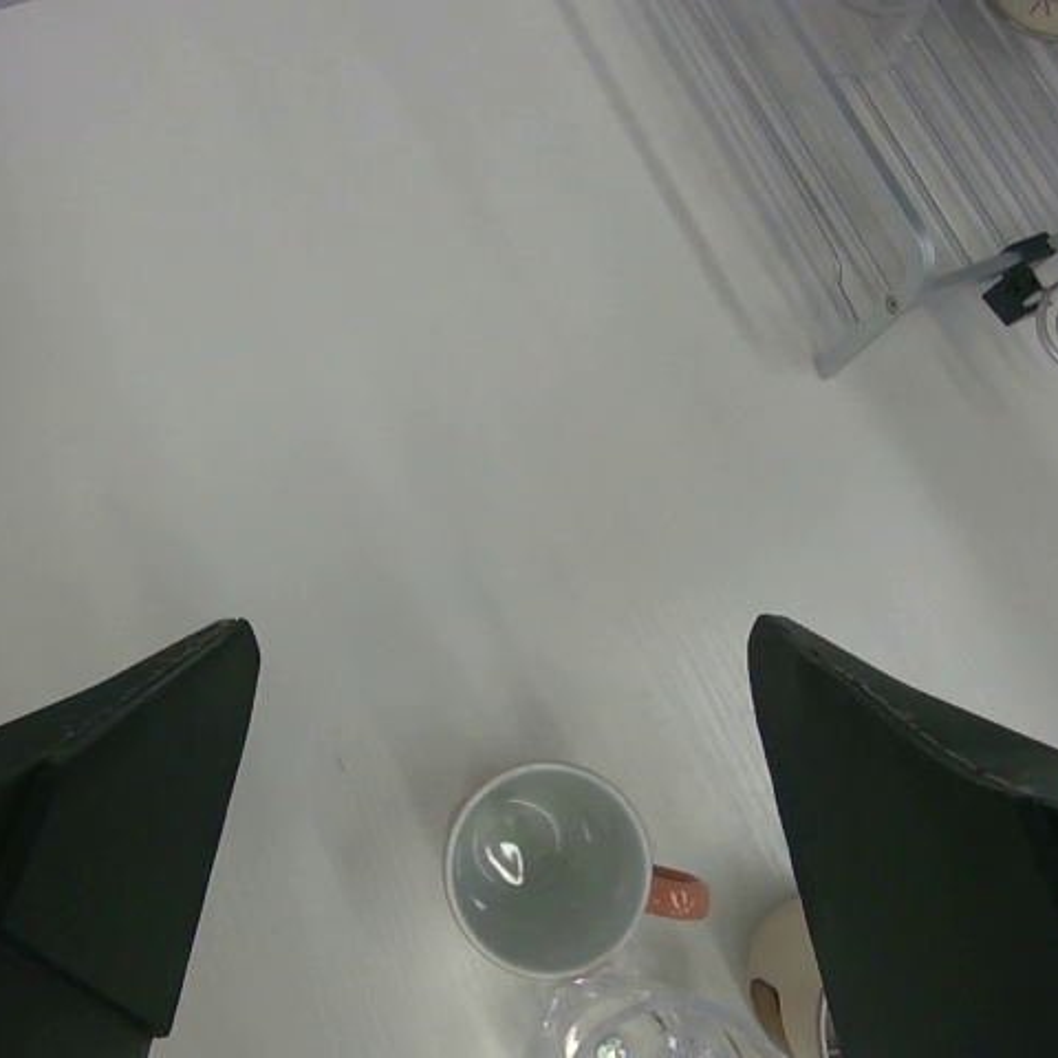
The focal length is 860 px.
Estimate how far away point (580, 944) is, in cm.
28.9
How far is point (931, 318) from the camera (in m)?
0.449
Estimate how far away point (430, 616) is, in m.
0.385
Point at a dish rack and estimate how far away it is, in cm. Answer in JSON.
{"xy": [975, 155], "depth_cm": 47.8}
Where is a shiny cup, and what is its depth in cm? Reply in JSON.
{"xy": [554, 880], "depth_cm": 34.9}
